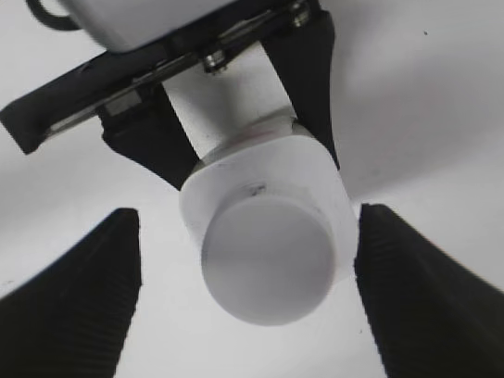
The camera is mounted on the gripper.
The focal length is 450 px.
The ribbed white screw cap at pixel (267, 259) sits 11 mm from the gripper's fingertips.
